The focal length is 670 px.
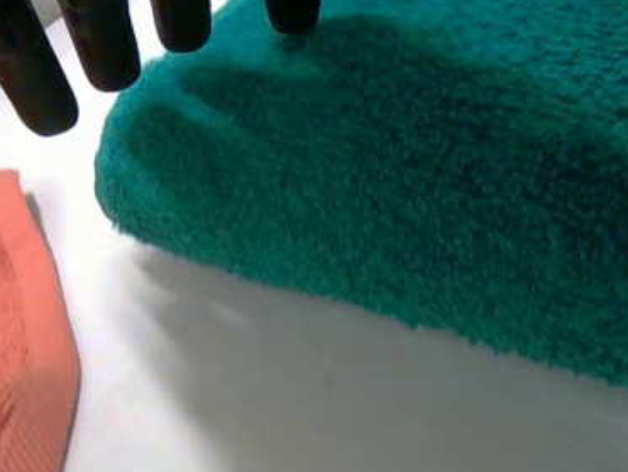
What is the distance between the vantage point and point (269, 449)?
0.548 ft

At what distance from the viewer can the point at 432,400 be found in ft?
0.545

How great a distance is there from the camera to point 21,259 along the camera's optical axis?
25.5cm

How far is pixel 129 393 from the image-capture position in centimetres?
19.2

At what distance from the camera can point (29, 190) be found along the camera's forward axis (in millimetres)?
308

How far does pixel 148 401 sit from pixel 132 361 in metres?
0.018

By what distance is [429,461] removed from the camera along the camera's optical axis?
0.154 meters

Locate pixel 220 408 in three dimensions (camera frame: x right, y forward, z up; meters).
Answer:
(-0.026, 0.179, -0.047)

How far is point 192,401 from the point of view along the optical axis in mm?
184

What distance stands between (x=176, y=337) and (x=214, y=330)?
0.48 inches

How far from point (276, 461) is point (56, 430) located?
0.227 ft

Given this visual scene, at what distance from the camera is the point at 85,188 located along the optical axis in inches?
11.42

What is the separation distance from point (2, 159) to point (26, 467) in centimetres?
24.5

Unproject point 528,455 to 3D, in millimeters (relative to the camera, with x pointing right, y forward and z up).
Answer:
(50, 150, -51)

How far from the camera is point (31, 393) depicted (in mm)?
197

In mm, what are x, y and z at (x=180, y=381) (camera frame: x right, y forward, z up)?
(-39, 190, -42)

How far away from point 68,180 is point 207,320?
5.34 inches

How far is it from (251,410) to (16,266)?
129 mm
